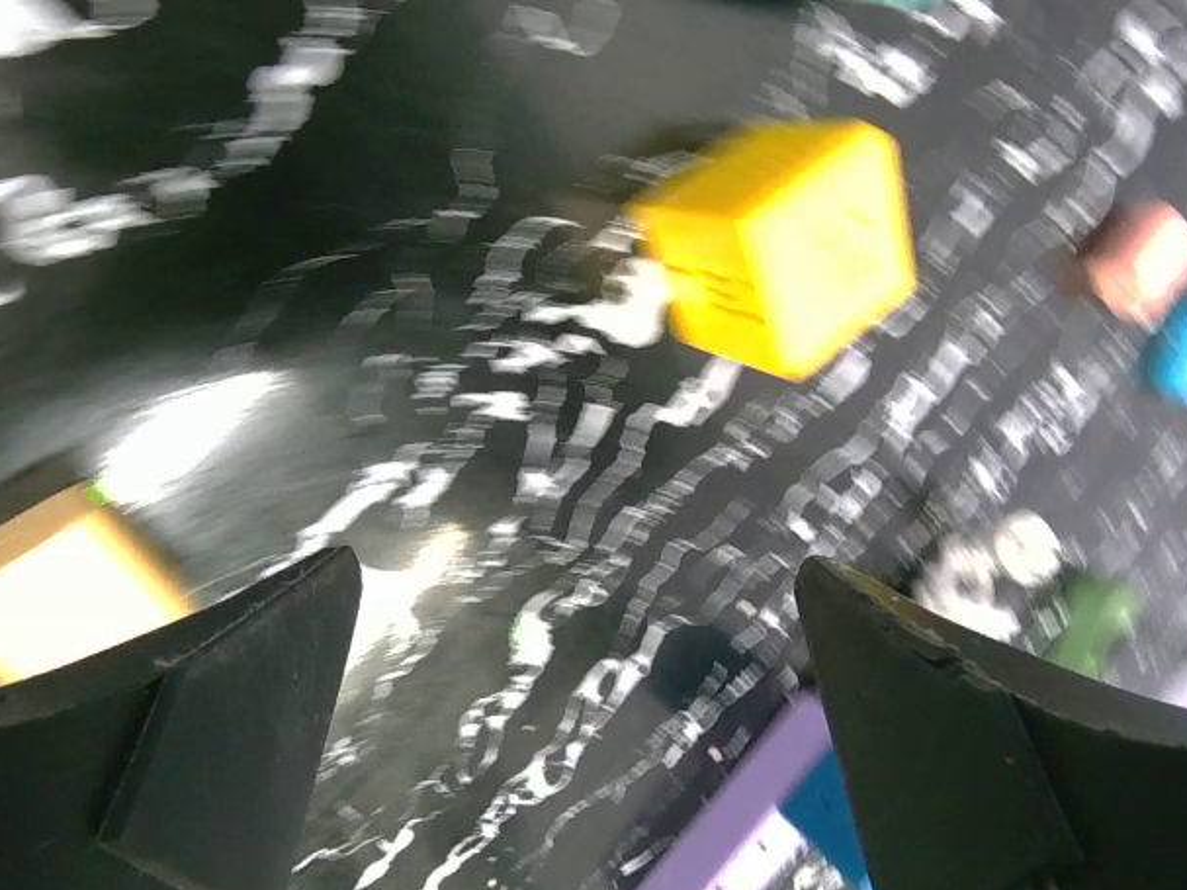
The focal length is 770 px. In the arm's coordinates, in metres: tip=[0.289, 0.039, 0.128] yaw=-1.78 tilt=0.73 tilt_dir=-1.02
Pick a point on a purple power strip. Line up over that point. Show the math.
Purple power strip: pixel (701, 889)
Spot straight below the gripper: (377, 415)
Offset right in the image ≈ 0.142 m
Offset up in the image ≈ -0.280 m
Image right, in the arm's axes = (cos(yaw), sin(yaw)) = (cos(-1.78), sin(-1.78)) = (-0.208, -0.978)
Image up, in the arm's axes = (-sin(yaw), cos(yaw)) = (0.978, -0.208)
Move = offset right × image right + offset up × image up = 0.142 × (-0.208, -0.978) + (-0.280) × (0.978, -0.208) = (-0.303, -0.081) m
New position = tip + move = (0.289, 0.039) + (-0.303, -0.081) = (-0.014, -0.042) m
Distance to move = √((-0.303)² + (-0.081)²) = 0.314 m
Lined up before moving (within 0.02 m)? 0.314 ≥ 0.02, so no
